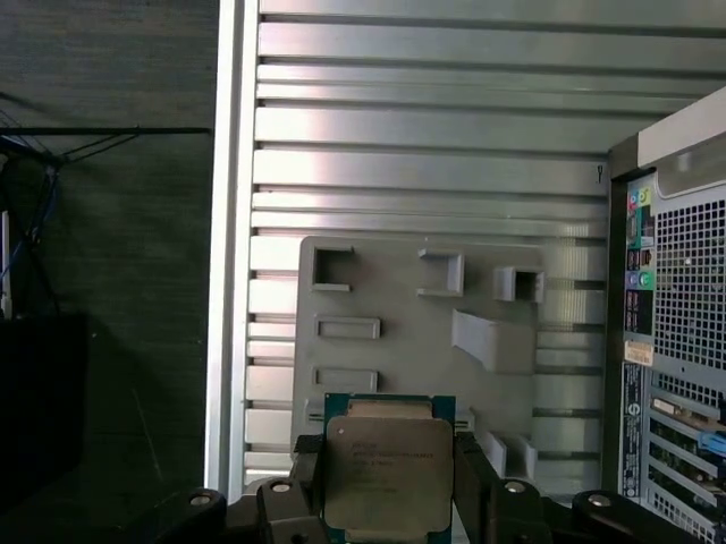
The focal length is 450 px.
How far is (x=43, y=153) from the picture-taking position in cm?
112.2

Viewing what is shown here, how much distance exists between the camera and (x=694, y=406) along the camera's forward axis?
0.317m

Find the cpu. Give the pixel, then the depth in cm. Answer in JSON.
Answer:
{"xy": [386, 469], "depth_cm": 15.0}

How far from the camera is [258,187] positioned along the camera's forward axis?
41.8 cm

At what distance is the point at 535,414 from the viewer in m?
0.415

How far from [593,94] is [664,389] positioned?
0.267 meters

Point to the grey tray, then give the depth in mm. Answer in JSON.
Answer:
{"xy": [386, 295], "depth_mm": 407}

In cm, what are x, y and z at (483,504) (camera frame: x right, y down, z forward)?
(3.2, 5.9, 11.5)

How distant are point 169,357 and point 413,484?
124.4cm

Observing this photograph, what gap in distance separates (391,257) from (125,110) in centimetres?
121.1

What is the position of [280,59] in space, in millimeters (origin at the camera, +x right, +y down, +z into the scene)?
(-75, -204, 420)

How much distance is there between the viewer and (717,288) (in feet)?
0.961

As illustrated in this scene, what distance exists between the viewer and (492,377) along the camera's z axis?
407mm

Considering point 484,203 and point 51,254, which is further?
point 51,254

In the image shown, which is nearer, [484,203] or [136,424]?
[484,203]

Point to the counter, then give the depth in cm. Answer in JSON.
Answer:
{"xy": [431, 135], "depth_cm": 41.5}

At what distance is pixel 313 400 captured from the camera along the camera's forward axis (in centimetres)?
40.3

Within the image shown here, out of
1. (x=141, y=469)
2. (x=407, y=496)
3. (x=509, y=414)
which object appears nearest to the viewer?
(x=407, y=496)

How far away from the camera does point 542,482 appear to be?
0.414 metres

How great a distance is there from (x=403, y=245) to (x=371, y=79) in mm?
157
